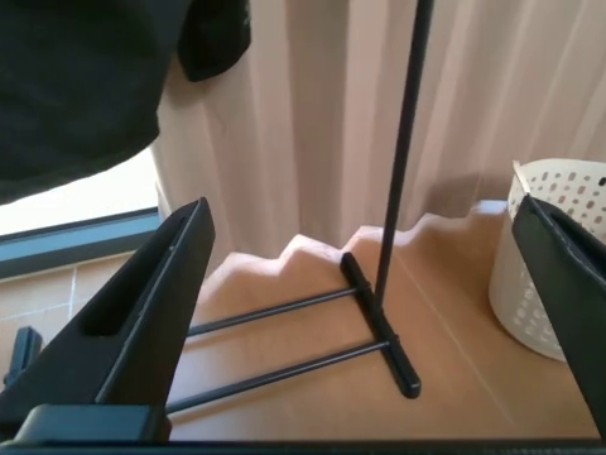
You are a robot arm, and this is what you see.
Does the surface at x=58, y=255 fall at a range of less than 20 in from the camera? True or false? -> False.
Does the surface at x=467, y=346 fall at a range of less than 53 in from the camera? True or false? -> True.
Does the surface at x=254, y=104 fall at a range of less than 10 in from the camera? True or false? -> False.
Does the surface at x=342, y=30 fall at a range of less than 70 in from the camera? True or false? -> True.
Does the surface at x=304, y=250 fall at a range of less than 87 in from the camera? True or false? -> True.
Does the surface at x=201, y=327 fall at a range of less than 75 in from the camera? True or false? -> True.
